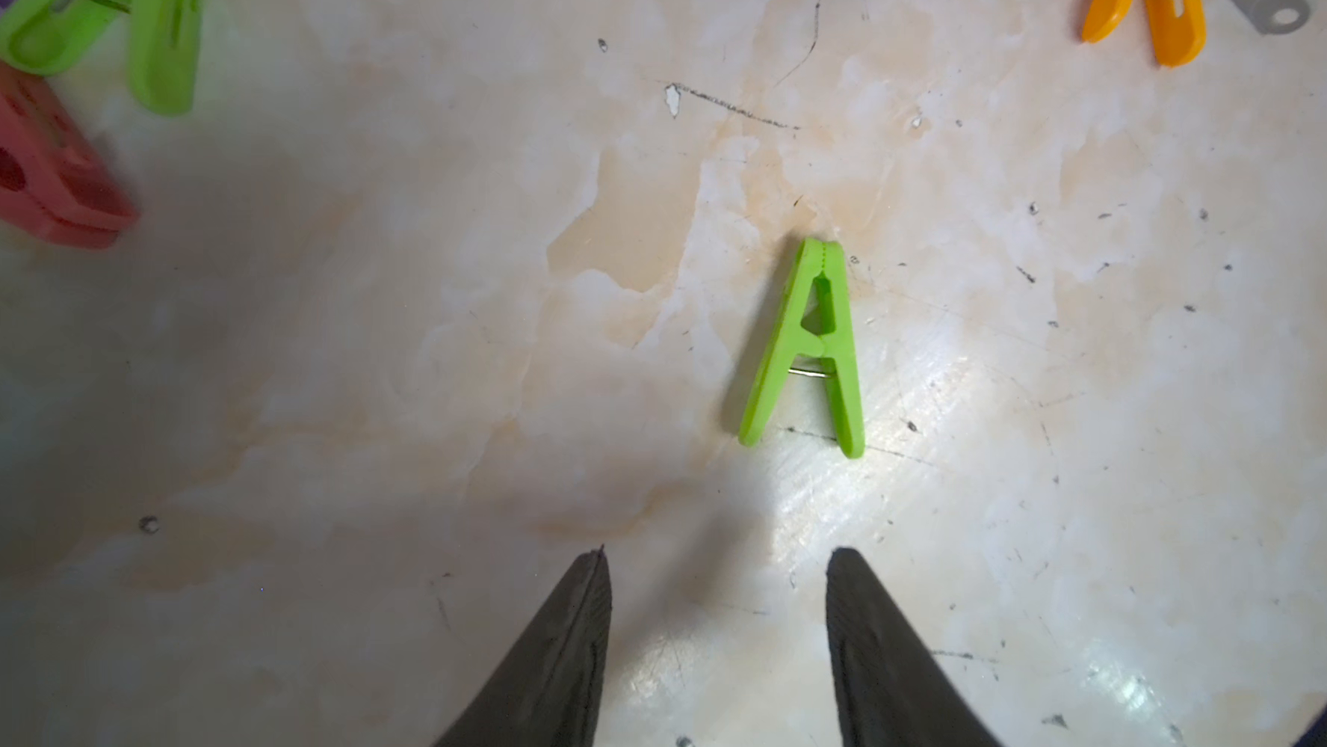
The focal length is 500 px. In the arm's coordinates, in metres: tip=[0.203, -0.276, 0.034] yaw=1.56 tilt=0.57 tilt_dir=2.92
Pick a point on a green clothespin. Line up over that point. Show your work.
Green clothespin: at (811, 344)
Spot straight below the gripper: (694, 540)
Error right in the image ≈ 0.027 m
Error up in the image ≈ 0.044 m
Image right, in the arm's axes = (cos(yaw), sin(yaw)) = (cos(1.56), sin(1.56)) = (0.011, 1.000)
Image up, in the arm's axes = (-sin(yaw), cos(yaw)) = (-1.000, 0.011)
Move = error right * image right + error up * image up = 0.027 * (0.011, 1.000) + 0.044 * (-1.000, 0.011) = (-0.044, 0.027) m
Goal = tip + move = (0.203, -0.276) + (-0.044, 0.027) = (0.159, -0.249) m
Distance to move = sqrt((-0.044)^2 + 0.027^2) = 0.052 m
Already lined up (within 0.02 m)? 0.052 >= 0.02, so no
